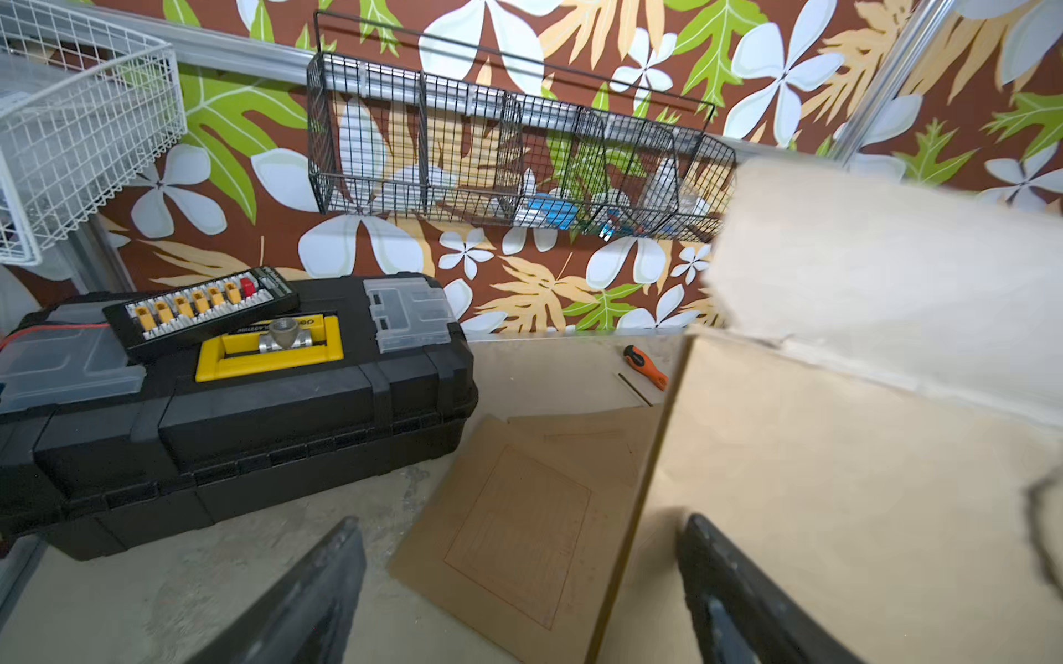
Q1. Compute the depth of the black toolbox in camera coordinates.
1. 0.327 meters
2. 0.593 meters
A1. 1

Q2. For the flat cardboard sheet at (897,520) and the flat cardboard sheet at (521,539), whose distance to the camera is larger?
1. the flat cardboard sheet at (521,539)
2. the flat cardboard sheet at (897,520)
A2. 1

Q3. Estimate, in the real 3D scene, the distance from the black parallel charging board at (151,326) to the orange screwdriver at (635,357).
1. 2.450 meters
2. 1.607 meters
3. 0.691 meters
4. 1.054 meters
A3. 3

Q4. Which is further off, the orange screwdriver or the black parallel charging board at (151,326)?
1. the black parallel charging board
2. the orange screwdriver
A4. 2

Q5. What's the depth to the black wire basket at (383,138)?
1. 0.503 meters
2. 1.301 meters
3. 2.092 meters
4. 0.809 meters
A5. 1

